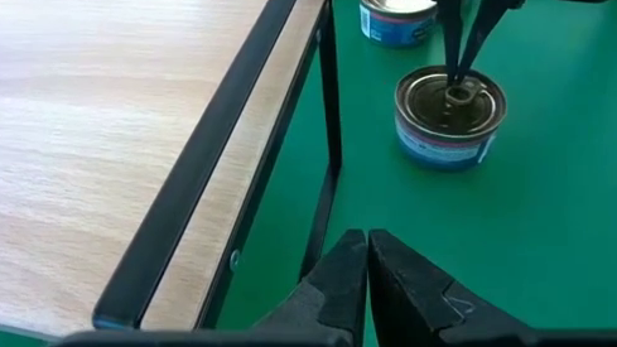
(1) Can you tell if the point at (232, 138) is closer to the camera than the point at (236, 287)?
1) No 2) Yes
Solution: 2
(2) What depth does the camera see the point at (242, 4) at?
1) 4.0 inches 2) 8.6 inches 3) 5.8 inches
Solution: 2
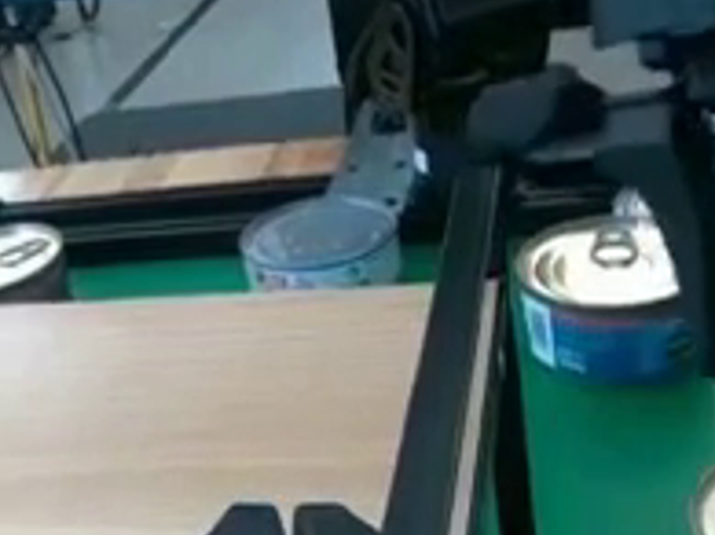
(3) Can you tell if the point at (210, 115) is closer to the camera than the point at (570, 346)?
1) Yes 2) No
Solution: 2
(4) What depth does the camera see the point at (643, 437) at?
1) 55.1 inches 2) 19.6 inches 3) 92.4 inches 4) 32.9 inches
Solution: 2
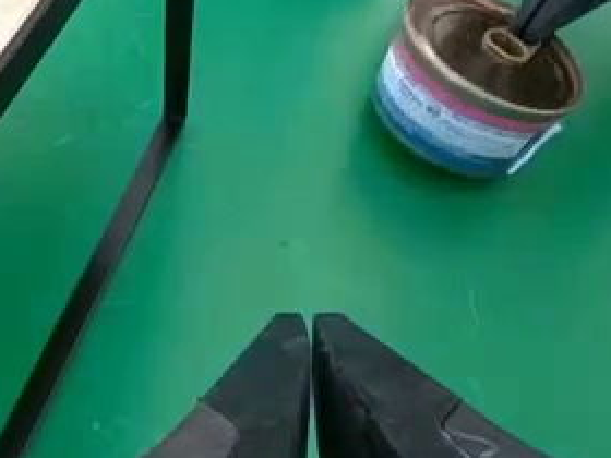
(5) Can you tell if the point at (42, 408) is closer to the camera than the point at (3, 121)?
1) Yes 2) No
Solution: 1
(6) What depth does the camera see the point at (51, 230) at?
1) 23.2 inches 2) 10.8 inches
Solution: 2
